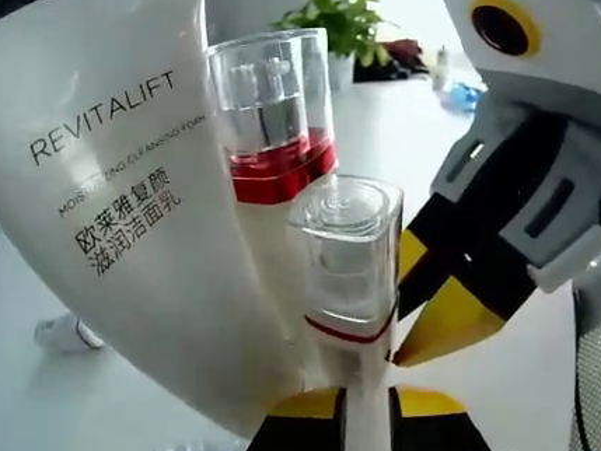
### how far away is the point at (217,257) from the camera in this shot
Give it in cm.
6.7 cm

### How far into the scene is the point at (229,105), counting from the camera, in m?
0.078 m

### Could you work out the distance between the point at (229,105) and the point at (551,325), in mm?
225 mm

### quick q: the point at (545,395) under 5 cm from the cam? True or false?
False

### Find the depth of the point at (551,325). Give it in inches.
5.6 in

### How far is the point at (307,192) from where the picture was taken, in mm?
83 mm

